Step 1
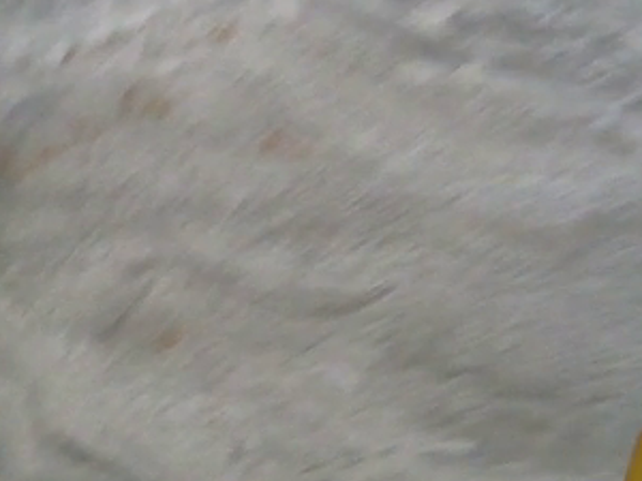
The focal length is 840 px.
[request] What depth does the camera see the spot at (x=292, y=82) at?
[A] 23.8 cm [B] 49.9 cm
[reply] [A] 23.8 cm
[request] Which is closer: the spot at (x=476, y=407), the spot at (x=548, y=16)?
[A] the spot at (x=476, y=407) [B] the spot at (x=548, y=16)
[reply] [A] the spot at (x=476, y=407)
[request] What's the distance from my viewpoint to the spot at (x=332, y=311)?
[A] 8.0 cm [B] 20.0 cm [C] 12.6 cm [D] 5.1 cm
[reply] [B] 20.0 cm
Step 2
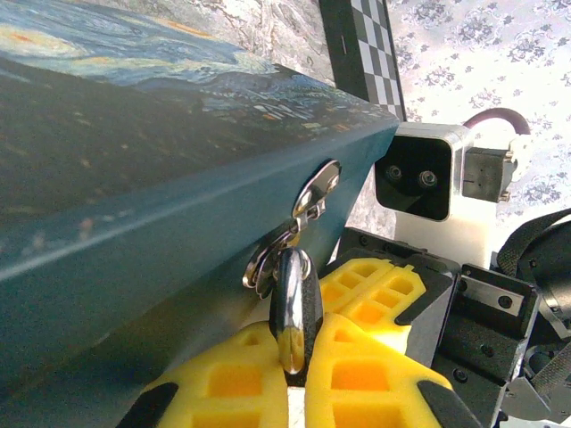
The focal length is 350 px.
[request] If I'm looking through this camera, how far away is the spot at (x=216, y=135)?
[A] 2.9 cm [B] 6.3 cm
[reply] [B] 6.3 cm
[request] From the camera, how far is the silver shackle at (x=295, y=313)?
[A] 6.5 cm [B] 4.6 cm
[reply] [A] 6.5 cm
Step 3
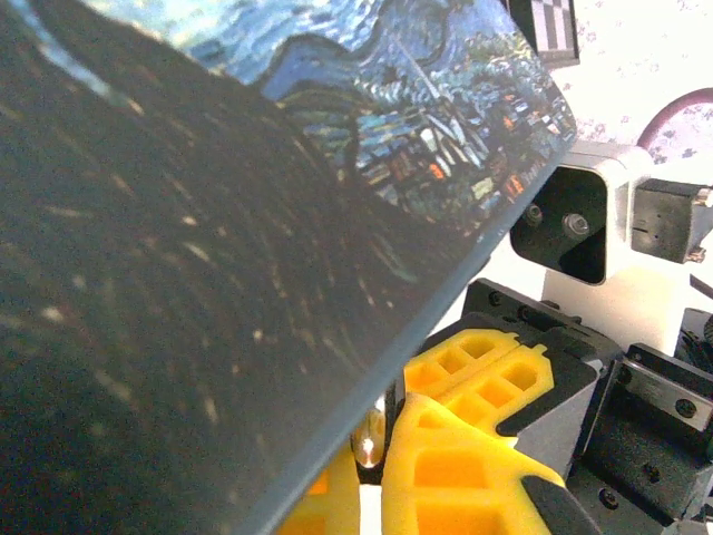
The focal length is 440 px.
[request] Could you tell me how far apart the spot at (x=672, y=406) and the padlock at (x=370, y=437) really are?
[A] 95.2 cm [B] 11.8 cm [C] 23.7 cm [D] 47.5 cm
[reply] [B] 11.8 cm
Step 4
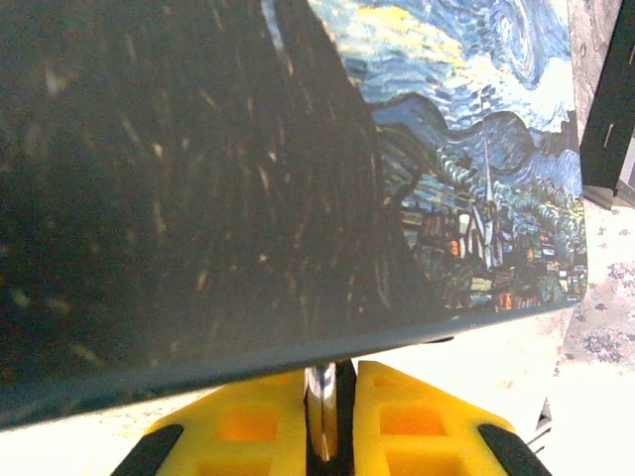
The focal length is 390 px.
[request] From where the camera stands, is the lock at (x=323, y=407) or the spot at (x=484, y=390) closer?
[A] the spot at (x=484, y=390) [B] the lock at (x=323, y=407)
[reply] [B] the lock at (x=323, y=407)
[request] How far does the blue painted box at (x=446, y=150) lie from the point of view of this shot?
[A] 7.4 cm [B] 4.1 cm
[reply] [A] 7.4 cm
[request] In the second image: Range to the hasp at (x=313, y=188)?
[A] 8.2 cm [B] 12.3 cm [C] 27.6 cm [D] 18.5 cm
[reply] [A] 8.2 cm
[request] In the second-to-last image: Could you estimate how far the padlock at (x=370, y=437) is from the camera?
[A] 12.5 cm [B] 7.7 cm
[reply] [B] 7.7 cm
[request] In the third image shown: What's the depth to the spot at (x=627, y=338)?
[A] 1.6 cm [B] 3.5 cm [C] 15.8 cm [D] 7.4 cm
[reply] [C] 15.8 cm
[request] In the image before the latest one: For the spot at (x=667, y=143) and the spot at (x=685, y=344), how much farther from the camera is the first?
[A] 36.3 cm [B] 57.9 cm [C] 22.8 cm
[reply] [A] 36.3 cm
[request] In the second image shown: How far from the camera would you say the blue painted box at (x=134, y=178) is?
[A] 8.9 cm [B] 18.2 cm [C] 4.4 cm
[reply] [C] 4.4 cm
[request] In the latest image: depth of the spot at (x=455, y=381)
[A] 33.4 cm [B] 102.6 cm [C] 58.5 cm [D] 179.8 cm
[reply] [A] 33.4 cm
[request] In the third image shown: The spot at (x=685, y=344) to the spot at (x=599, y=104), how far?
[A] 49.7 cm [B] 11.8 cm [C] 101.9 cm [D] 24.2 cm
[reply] [A] 49.7 cm
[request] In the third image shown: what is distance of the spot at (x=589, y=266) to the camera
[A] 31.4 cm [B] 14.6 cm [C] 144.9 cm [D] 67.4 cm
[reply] [B] 14.6 cm
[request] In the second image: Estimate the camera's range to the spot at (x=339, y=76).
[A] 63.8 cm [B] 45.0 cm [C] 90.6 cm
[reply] [B] 45.0 cm
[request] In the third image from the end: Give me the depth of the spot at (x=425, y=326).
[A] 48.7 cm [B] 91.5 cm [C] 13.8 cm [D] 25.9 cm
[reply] [C] 13.8 cm
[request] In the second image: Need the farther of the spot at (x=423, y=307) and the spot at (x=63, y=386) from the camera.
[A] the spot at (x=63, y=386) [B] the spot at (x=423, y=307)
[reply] [B] the spot at (x=423, y=307)
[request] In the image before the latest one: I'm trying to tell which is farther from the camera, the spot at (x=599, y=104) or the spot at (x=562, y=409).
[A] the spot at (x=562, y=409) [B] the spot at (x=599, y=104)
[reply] [B] the spot at (x=599, y=104)
